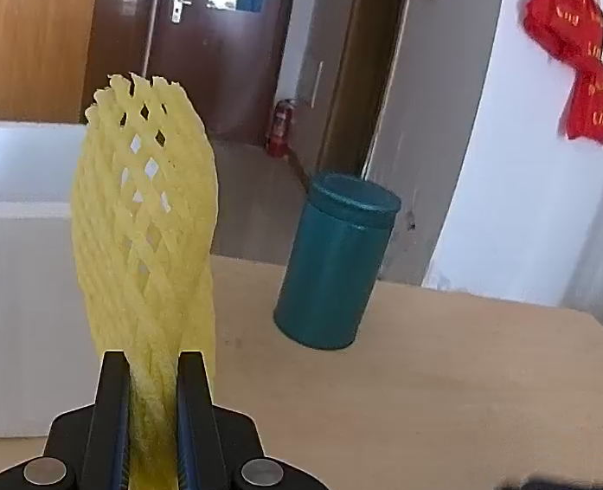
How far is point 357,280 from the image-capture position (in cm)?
47.1

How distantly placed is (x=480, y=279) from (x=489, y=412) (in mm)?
1570

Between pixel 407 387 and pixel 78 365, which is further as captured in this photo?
pixel 407 387

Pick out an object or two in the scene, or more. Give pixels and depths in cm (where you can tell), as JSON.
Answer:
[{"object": "desk", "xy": [448, 390], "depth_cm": 48.1}, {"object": "yellow foam net", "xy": [146, 234]}]

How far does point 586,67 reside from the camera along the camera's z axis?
157.5cm

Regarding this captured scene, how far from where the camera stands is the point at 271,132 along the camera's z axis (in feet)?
13.226

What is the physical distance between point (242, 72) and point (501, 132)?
266.7cm

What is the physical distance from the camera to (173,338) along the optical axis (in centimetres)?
10.4

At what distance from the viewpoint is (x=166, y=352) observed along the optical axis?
10.2 cm

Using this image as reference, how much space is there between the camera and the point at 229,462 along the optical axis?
0.280ft

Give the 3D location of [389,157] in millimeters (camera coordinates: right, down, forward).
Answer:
(398, -372, 2311)

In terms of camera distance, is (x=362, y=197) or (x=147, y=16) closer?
(x=362, y=197)

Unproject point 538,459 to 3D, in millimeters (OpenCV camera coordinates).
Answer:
(223, 184, 417)

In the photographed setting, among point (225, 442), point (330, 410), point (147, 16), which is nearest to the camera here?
point (225, 442)

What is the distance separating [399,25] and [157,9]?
2119 millimetres

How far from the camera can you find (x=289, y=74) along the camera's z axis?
13.165ft

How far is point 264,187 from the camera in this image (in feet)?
10.925

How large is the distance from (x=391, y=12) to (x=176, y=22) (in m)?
1.712
